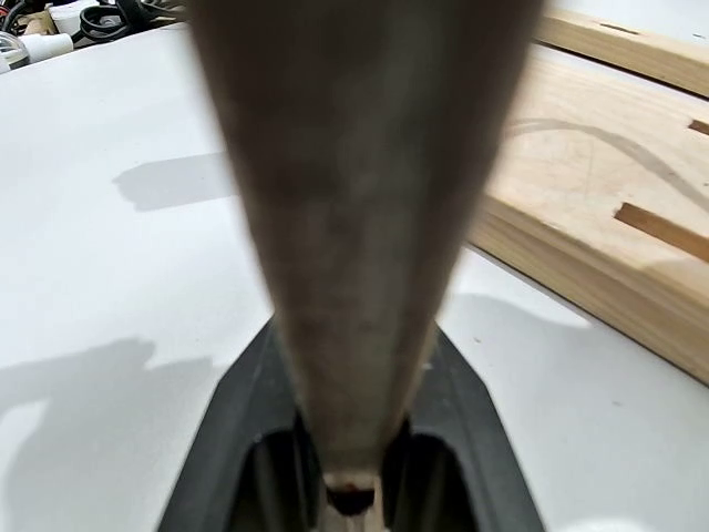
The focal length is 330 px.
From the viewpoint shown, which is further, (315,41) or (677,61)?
(677,61)

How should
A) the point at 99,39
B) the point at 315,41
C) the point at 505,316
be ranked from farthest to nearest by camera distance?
1. the point at 99,39
2. the point at 505,316
3. the point at 315,41

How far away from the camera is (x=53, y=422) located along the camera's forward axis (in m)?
0.11

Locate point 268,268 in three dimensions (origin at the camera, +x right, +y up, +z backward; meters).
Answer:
(-0.010, 0.001, -0.040)

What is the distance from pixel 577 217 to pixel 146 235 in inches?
7.14

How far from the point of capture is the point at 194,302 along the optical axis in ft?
0.44

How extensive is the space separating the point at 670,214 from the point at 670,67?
0.20 metres

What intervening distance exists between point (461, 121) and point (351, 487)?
0.223ft

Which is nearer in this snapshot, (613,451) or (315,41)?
(315,41)

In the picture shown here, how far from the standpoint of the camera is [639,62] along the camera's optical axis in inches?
9.65

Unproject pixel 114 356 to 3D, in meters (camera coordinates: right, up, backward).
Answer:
(-0.085, -0.029, -0.120)

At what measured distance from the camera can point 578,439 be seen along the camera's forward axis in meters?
0.10

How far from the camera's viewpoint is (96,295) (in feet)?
0.45

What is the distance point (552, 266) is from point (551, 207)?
22 mm

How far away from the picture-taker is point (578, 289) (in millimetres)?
124

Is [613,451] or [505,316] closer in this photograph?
[613,451]

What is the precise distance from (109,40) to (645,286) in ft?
1.51

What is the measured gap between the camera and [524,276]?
0.445ft

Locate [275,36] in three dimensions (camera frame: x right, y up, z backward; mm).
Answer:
(-6, 19, -26)

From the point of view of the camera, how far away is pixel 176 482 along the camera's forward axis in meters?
0.05

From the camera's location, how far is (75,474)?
0.10m

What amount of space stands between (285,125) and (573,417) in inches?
4.63

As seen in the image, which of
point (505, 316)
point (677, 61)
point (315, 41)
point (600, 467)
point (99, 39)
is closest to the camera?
point (315, 41)
